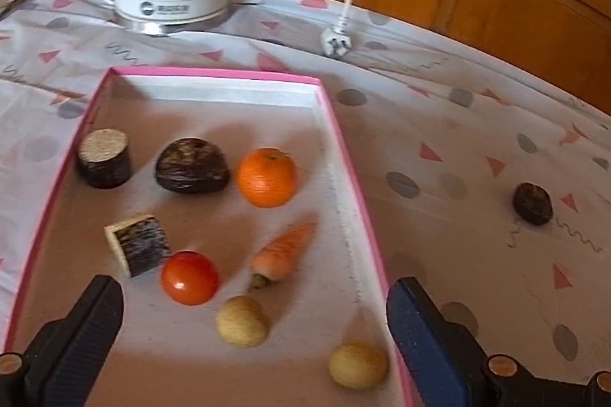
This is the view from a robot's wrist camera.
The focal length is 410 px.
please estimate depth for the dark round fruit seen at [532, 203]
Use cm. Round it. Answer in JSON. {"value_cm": 30}
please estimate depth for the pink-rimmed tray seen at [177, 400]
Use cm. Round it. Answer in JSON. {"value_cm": 17}
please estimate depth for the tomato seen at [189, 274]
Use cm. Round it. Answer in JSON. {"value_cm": 20}
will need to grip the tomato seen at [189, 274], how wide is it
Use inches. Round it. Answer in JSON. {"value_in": 1}
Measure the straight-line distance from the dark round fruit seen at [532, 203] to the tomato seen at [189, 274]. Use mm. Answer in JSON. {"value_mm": 296}
